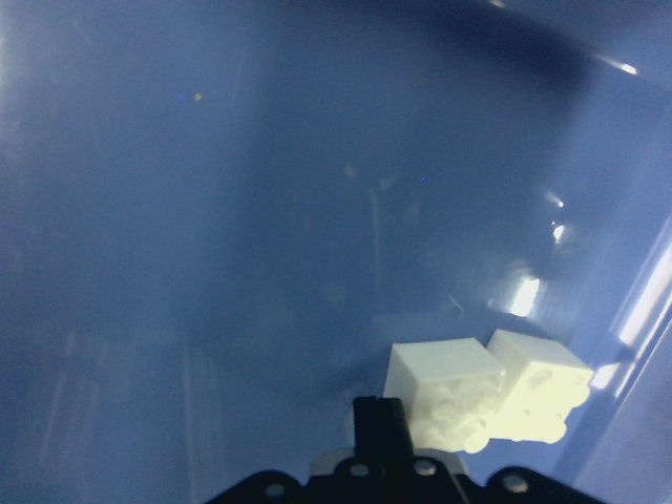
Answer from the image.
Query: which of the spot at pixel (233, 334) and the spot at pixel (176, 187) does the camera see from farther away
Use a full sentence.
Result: Comparing the spot at pixel (176, 187) and the spot at pixel (233, 334), the more distant object is the spot at pixel (233, 334).
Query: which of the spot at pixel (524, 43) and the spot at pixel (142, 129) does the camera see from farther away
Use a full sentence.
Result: Comparing the spot at pixel (142, 129) and the spot at pixel (524, 43), the more distant object is the spot at pixel (524, 43).
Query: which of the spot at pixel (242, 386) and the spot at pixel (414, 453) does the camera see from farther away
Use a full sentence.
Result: Comparing the spot at pixel (414, 453) and the spot at pixel (242, 386), the more distant object is the spot at pixel (242, 386).
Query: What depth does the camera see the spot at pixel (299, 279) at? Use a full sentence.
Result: The distance between the camera and the spot at pixel (299, 279) comes out to 140 mm.
